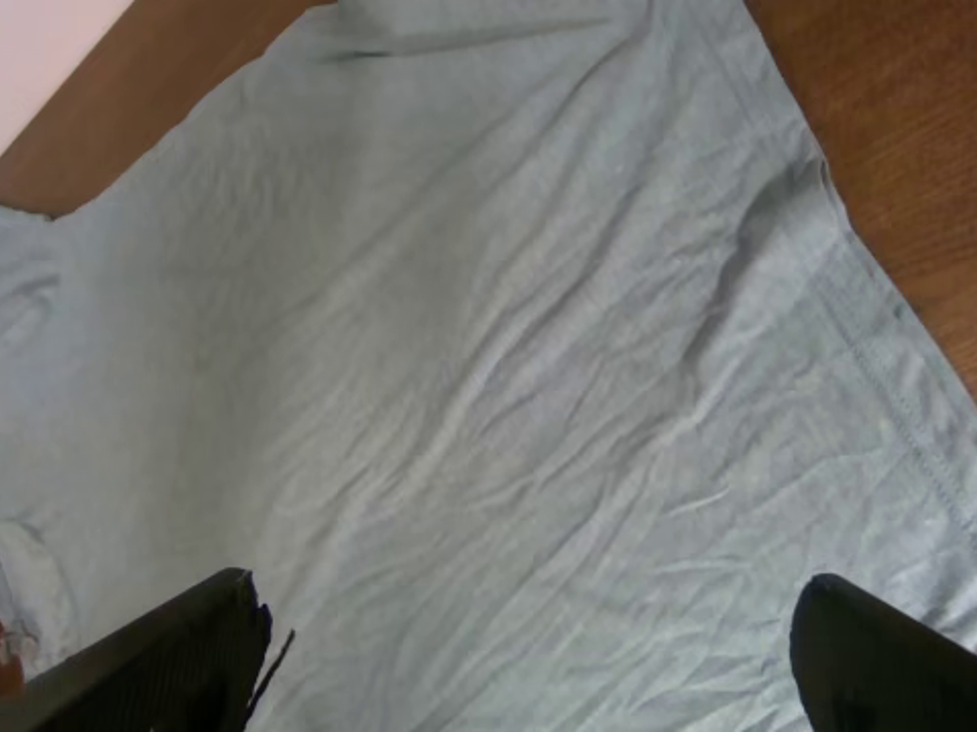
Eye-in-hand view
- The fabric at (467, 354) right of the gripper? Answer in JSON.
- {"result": false}
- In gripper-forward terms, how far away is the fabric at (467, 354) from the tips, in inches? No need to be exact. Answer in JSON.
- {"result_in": 10}
